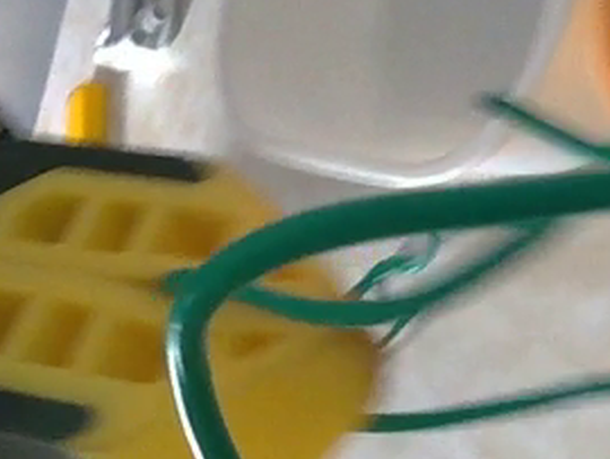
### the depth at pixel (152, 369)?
11.6 centimetres

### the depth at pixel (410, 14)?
35.0 centimetres

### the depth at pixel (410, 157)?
34.2 centimetres

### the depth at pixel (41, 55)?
72.2 centimetres

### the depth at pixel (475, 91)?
31.9 centimetres

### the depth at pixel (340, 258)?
37.0 centimetres

